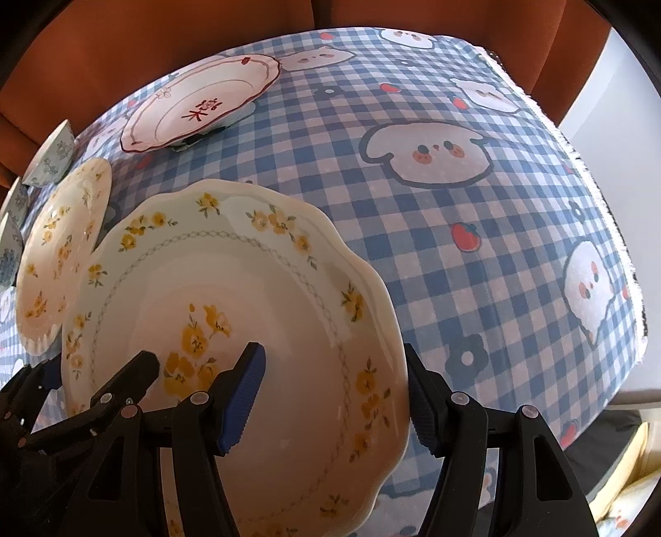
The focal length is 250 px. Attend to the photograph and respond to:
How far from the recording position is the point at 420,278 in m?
0.14

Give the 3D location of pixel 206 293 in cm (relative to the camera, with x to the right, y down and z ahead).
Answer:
(-6.9, 0.6, 13.4)

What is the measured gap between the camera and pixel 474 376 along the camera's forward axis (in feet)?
0.41

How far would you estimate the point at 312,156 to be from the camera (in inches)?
6.86

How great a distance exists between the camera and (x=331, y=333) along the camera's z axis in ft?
0.38

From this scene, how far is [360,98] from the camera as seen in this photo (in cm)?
20.1

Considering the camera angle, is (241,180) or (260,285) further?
(241,180)

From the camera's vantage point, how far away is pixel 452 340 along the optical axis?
0.13m

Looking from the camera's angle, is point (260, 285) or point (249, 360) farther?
point (260, 285)

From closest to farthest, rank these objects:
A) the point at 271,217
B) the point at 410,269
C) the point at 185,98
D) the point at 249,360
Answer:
the point at 249,360 < the point at 271,217 < the point at 410,269 < the point at 185,98

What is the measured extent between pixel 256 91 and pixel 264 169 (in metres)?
0.08

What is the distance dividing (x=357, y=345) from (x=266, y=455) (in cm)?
7.4

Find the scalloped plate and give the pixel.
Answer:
[248,314]

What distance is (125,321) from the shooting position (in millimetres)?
126

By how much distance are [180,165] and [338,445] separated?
0.788 ft

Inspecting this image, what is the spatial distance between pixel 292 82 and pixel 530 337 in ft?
1.07

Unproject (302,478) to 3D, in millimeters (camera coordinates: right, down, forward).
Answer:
(-12, 94, 96)

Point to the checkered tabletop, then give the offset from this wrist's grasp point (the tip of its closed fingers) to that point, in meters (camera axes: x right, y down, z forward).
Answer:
(475,256), offset (0.096, -0.054, 0.017)

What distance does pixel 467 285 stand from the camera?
14.1cm
